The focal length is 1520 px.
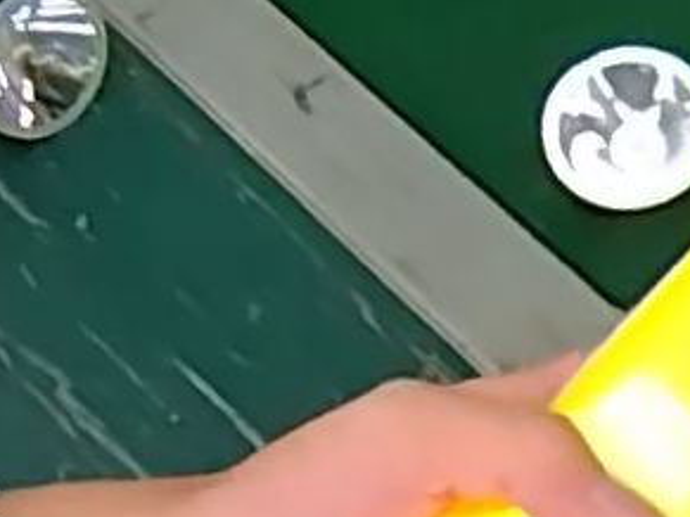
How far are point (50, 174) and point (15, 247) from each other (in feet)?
0.081

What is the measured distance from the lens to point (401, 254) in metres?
0.418

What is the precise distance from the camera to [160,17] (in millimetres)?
447

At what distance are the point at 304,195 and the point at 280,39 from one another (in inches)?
2.09

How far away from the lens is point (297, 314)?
0.409 m

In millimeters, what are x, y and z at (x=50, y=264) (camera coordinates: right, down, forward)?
(-79, 2, 406)

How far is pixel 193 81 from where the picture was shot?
0.438m

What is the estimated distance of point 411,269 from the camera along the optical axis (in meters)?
0.417

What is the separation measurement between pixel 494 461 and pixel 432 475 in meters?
0.012

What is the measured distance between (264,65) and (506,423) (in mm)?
181

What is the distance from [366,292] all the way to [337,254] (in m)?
0.014

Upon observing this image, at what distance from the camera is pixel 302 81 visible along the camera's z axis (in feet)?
1.456

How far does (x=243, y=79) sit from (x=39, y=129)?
0.064 m

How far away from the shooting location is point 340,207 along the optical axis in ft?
1.394

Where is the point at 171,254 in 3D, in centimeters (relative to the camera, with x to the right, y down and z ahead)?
(-4.7, -0.1, 41.1)

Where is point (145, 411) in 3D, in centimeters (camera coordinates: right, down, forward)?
(-5.2, 4.0, 39.4)

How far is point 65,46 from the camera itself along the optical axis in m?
0.414

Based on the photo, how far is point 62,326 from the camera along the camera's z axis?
1.309 feet
